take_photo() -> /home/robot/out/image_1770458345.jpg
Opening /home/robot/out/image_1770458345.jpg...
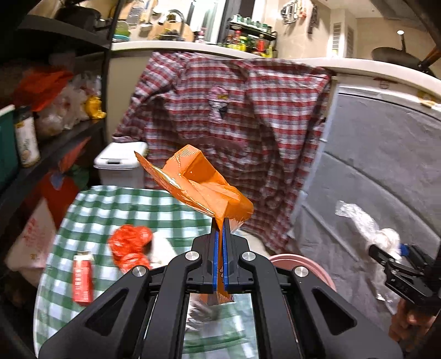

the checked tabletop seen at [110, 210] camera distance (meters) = 0.382
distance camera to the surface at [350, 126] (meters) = 0.351
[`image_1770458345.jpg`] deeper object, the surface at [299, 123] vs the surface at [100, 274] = surface at [299, 123]
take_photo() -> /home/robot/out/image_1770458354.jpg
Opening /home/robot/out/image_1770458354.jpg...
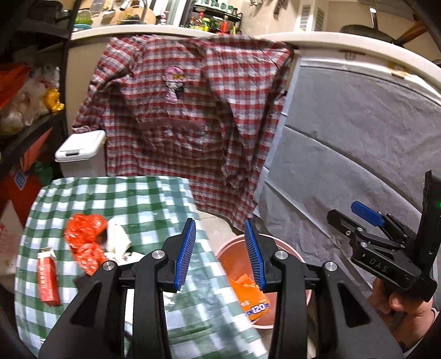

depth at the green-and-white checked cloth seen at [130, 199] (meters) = 0.383
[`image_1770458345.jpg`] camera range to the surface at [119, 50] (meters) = 0.499
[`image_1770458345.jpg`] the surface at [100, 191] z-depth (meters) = 0.425
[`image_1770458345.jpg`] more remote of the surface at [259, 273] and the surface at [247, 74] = surface at [247, 74]
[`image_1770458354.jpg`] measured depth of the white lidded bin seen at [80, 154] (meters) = 0.444
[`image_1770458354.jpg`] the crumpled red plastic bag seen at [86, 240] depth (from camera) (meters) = 0.208
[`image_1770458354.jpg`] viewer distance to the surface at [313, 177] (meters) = 0.389
